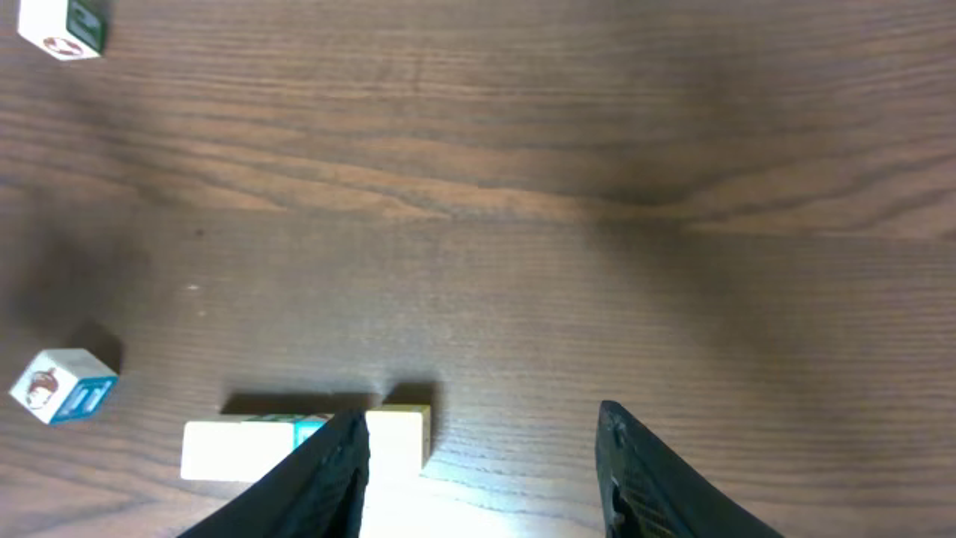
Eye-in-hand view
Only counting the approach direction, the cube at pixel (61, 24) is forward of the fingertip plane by 26.9 centimetres.
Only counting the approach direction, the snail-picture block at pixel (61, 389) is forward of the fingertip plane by 14.2 centimetres.
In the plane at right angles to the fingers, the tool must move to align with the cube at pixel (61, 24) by 26.4 centimetres left and 8.4 centimetres up.
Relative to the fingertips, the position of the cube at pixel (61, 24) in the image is higher.
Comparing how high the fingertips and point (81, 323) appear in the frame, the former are lower.
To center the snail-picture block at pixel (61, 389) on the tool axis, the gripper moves 23.2 centimetres left and 10.3 centimetres down.
